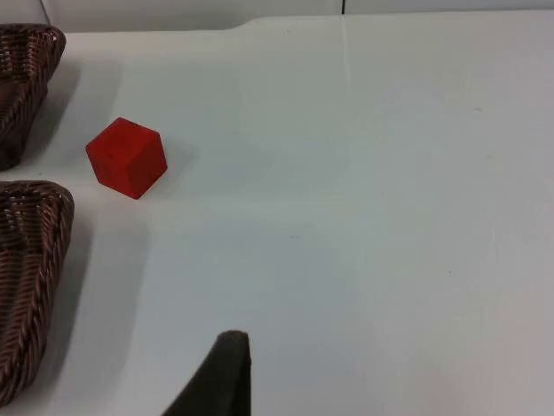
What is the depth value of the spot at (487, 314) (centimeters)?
about 43.2 cm

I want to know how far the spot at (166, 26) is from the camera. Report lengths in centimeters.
about 75.0 cm

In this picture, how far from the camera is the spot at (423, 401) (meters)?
about 0.387 m

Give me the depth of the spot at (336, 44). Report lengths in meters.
about 0.689 m

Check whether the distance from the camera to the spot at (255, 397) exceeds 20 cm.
yes

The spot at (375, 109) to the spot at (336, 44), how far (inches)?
about 5.3 in

